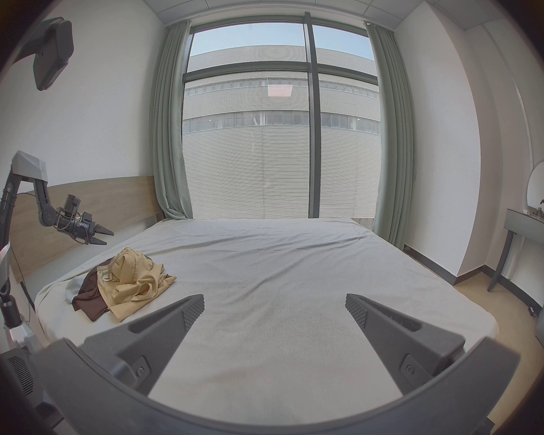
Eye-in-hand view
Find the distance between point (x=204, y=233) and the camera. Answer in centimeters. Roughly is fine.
109 cm
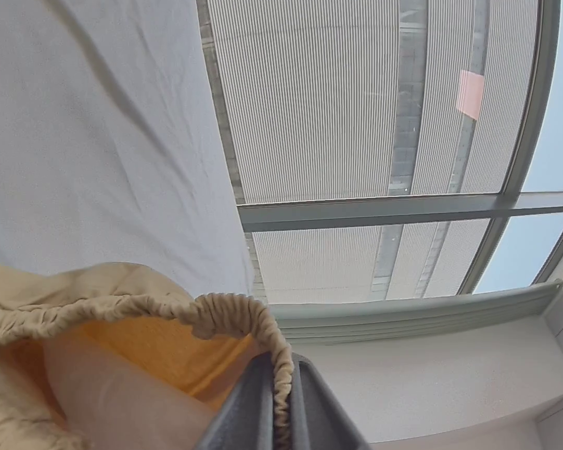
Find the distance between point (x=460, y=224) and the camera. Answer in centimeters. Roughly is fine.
147 cm
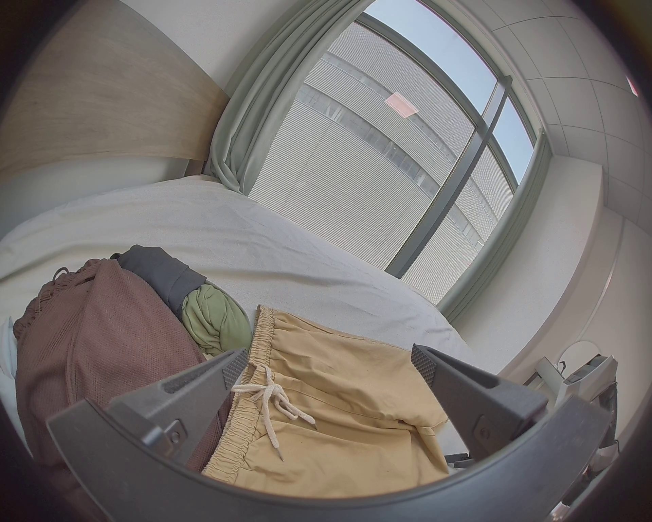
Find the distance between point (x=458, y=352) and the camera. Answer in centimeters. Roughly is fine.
71 cm
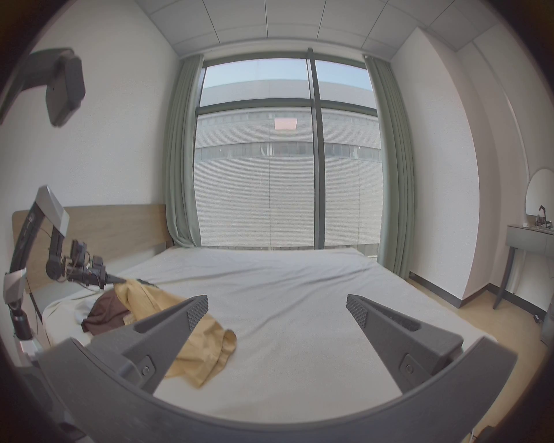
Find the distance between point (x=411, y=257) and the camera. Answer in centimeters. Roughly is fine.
130 cm
